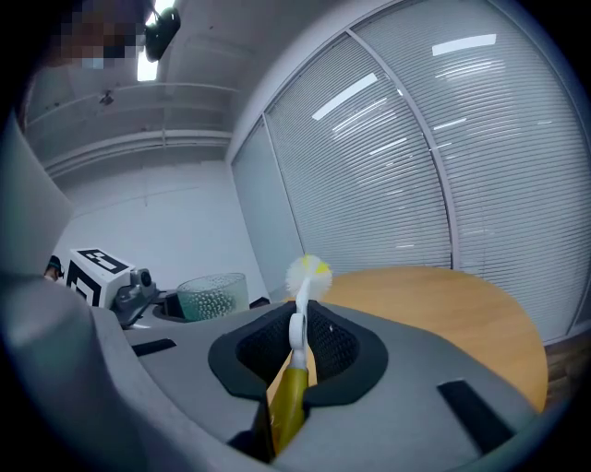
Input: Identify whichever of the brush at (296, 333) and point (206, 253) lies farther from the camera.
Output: Point (206, 253)
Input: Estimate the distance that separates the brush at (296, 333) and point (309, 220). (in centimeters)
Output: 105.5 cm
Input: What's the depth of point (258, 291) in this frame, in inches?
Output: 80.2 in
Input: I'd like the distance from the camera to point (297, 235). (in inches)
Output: 49.5 in
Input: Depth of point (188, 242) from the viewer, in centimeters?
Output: 159.1 cm
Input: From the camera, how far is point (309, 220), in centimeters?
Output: 112.1 cm
